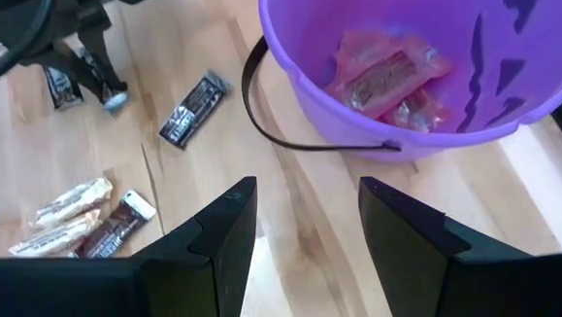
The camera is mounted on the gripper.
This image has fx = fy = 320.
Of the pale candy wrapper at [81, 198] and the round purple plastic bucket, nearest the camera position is the round purple plastic bucket.
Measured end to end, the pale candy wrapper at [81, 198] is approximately 8.2 cm.
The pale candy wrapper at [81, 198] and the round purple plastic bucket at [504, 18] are 37.2 cm apart.
